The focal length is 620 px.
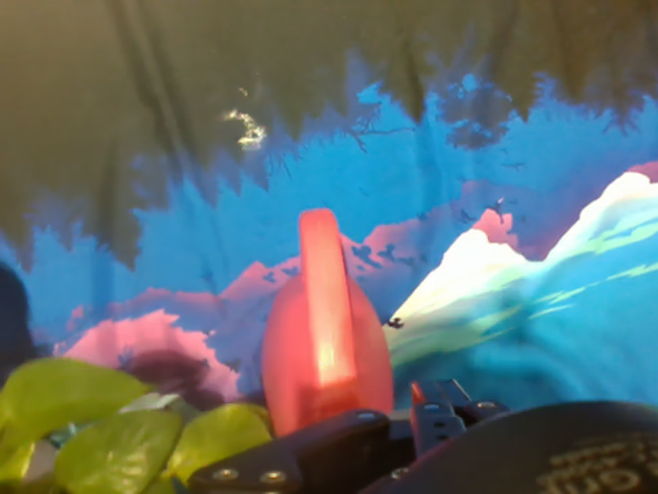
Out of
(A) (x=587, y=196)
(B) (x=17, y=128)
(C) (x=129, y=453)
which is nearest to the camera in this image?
(C) (x=129, y=453)

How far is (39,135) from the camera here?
0.520 m

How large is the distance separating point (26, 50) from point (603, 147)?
0.502m

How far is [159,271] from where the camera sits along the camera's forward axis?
0.535 metres

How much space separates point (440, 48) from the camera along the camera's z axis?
0.540 m

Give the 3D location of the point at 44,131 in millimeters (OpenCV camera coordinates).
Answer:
(-237, -96, 520)

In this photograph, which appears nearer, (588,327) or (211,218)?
(211,218)

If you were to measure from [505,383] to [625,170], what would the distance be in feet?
0.726

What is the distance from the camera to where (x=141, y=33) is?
1.698 feet

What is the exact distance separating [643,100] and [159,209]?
1.443 feet

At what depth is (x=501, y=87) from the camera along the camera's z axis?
1.796ft

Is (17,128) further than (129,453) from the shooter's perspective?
Yes

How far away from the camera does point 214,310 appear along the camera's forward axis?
1.773ft

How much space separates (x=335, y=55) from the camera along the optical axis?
1.752 ft

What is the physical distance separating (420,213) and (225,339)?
20.4cm

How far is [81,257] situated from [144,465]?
23.2cm

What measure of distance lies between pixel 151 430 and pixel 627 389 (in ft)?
1.445

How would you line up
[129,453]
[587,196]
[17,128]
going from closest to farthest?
[129,453] < [17,128] < [587,196]

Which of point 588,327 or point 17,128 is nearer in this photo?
point 17,128

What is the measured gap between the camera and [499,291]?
22.05 inches

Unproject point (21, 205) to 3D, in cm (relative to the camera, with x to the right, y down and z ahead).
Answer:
(-25.8, -3.5, 52.3)

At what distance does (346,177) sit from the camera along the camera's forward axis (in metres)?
0.542

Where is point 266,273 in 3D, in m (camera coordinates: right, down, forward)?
(-0.055, 0.023, 0.542)
